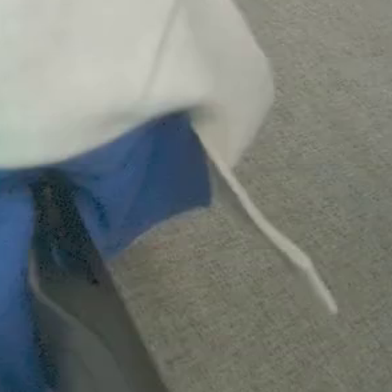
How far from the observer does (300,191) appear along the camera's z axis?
23.5 centimetres

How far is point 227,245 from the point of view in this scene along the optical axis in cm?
20.2

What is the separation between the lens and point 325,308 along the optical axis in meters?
0.21

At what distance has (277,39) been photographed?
296 millimetres

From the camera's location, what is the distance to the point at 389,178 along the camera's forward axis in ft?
0.87

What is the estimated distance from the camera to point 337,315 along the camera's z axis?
21.0cm

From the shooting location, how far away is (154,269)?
183 millimetres
